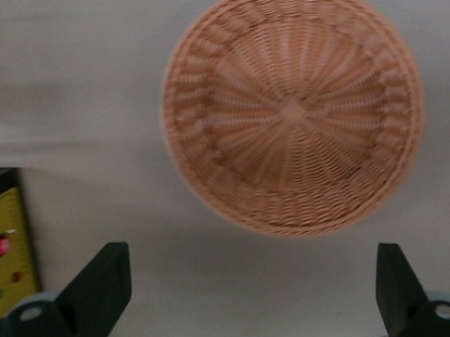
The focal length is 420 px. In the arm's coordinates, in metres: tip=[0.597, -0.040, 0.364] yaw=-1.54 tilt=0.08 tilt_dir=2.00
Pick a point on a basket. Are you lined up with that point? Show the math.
Basket: at (293, 112)
Going straight down, the gripper lands at: (298, 101)
Gap right in the picture ≈ -0.006 m
Gap up in the picture ≈ -0.014 m
Picture right, in the arm's axes = (cos(yaw), sin(yaw)) = (cos(-1.54), sin(-1.54)) = (0.031, -1.000)
Picture up, in the arm's axes = (-sin(yaw), cos(yaw)) = (1.000, 0.031)
Move = gap right × picture right + gap up × picture up = -0.006 × (0.031, -1.000) + (-0.014) × (1.000, 0.031) = (-0.014, 0.006) m
New position = tip + move = (0.597, -0.040) + (-0.014, 0.006) = (0.583, -0.034) m
Length of the move = √((-0.014)² + 0.006²) = 0.015 m
Lined up (within 0.02 m)? 0.015 < 0.02, so yes
